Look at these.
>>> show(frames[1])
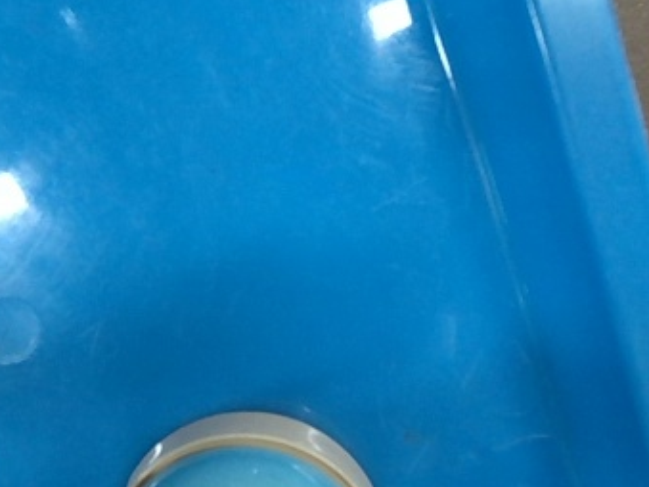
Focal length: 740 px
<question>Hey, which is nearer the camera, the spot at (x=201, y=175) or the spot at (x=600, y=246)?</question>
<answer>The spot at (x=600, y=246).</answer>
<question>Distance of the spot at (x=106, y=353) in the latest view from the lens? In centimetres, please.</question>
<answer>~16.9cm.</answer>
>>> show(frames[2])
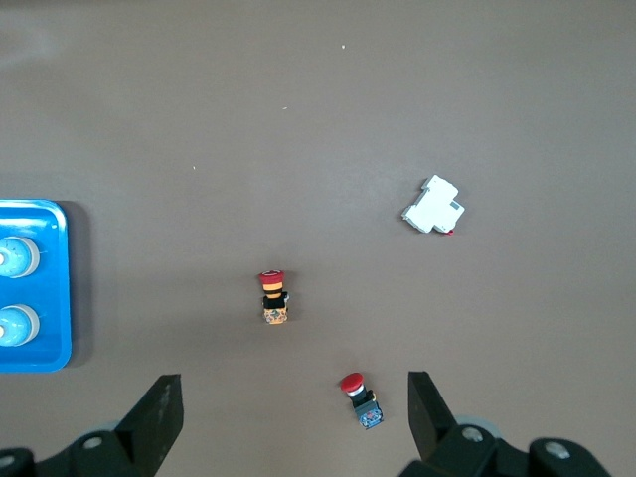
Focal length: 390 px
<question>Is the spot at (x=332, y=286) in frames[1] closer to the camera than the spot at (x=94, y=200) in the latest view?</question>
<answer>Yes.</answer>
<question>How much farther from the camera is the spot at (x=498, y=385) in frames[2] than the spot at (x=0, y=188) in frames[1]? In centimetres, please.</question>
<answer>44.4cm.</answer>
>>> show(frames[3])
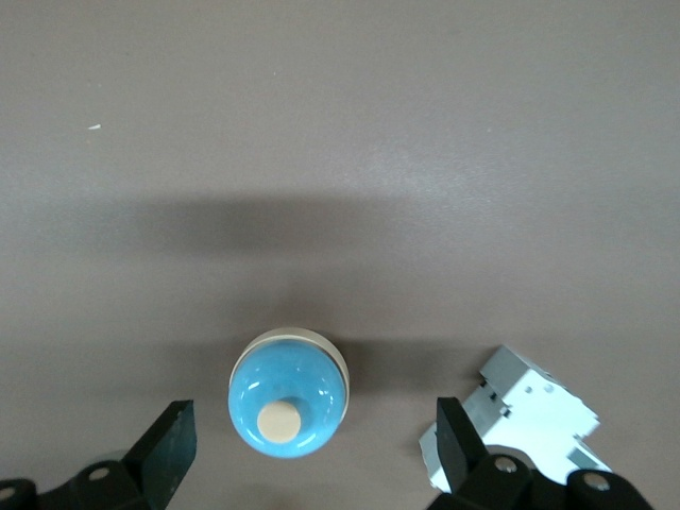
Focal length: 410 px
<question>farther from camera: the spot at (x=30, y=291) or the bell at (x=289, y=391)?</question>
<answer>The spot at (x=30, y=291).</answer>
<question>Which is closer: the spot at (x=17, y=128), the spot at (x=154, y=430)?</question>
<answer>The spot at (x=154, y=430).</answer>
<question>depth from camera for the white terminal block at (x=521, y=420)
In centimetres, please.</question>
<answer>~19.0cm.</answer>
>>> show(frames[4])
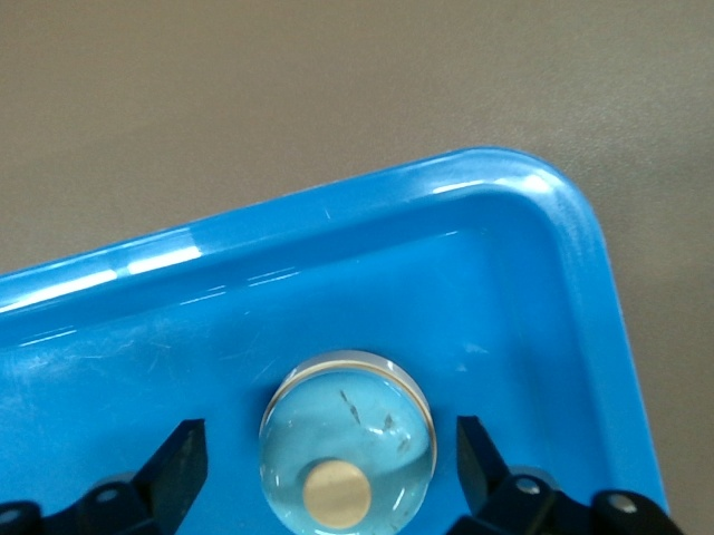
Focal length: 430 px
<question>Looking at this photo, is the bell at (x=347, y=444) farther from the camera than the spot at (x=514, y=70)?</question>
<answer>No.</answer>
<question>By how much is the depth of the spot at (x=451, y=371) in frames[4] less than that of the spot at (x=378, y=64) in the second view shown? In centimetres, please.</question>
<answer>41.9cm.</answer>
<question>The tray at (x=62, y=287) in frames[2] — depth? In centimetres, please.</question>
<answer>~57.4cm.</answer>
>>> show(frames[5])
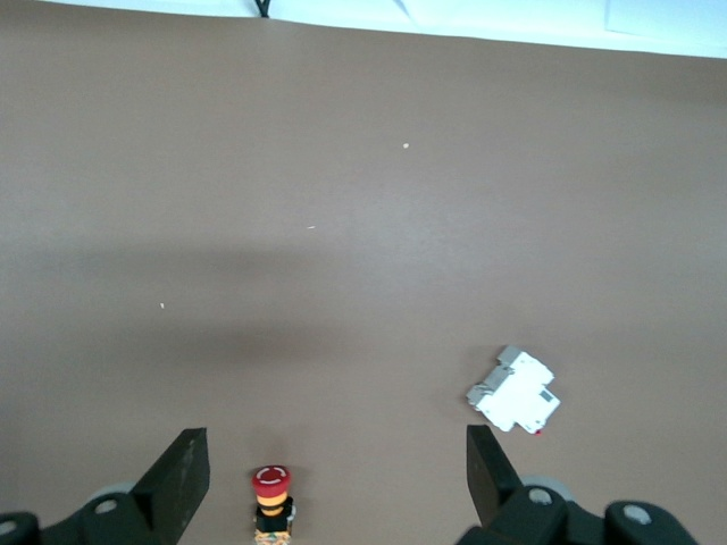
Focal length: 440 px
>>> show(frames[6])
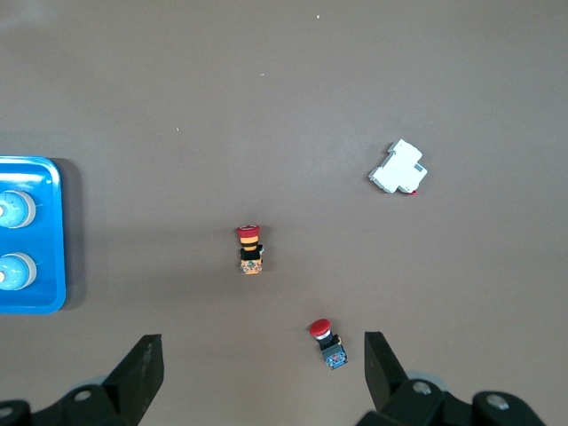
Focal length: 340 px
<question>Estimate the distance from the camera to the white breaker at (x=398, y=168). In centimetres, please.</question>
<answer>~54.1cm.</answer>
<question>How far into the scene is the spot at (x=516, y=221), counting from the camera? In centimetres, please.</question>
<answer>~57.9cm.</answer>
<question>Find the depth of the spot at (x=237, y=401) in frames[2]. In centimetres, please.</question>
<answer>~61.3cm.</answer>
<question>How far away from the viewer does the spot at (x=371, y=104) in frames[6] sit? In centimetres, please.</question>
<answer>~56.5cm.</answer>
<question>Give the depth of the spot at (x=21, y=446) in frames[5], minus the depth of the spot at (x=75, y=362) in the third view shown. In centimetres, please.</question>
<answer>20.6cm.</answer>
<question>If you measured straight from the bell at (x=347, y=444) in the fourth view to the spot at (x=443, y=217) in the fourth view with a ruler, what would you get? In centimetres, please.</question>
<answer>~7.9cm.</answer>
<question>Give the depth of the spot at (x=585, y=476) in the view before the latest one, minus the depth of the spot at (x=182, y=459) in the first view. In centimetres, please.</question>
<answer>33.8cm.</answer>
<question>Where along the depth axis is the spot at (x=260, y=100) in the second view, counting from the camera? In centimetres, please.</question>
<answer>~58.7cm.</answer>
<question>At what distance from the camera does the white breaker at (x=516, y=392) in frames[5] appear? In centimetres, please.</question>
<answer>~44.1cm.</answer>
